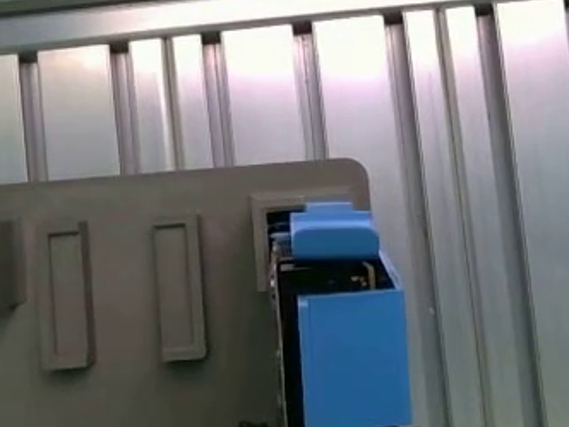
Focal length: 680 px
The photo places the spot at <552, 311> at a depth of 29 cm.
The depth of the spot at <4, 369> is 28 cm.
In this image, the depth of the spot at <518, 235> is roughly 29 cm.
As the crow flies, the spot at <4, 369> to the spot at <552, 311> is 23 cm.
Seen from the camera, the spot at <491, 198> lies at a depth of 29 cm.
The scene depth at the spot at <50, 43> is 29 cm.
The camera sees the spot at <31, 24> at a depth of 29 cm.
Looking through the camera, the spot at <496, 369> is about 29 cm away.
